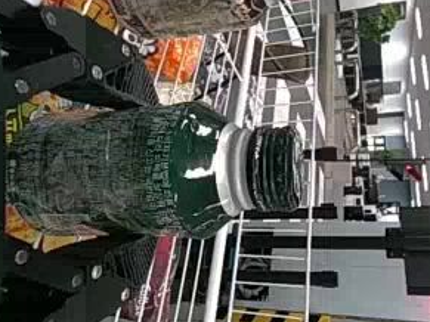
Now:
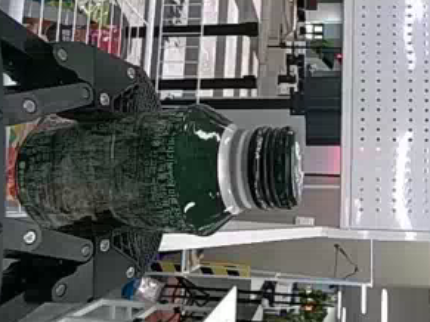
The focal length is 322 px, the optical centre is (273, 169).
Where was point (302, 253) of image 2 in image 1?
out of view
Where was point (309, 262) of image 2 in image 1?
out of view
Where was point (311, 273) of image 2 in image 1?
out of view
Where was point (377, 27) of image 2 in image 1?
out of view
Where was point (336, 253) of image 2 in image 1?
out of view
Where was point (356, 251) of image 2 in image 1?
out of view
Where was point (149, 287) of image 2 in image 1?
out of view
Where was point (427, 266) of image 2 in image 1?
out of view
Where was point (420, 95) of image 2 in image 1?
out of view
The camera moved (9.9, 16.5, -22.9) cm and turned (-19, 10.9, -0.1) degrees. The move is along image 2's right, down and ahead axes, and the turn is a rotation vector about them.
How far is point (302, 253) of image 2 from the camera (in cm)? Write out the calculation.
In image 1: out of view, so can't triangulate
Depth by eye: about 212.9 cm
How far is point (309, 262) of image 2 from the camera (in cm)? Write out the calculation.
In image 1: out of view, so can't triangulate
Depth by eye: about 211.7 cm
